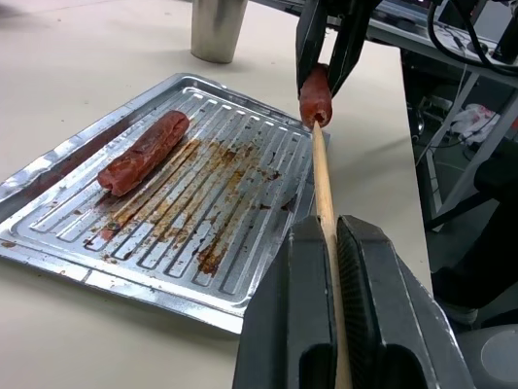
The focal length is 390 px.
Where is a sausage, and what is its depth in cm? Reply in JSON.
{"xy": [132, 165], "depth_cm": 20.3}
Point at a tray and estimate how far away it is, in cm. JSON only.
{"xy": [187, 245], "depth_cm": 18.5}
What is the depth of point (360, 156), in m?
0.333
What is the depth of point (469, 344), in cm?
36.2
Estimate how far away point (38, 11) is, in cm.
38.8
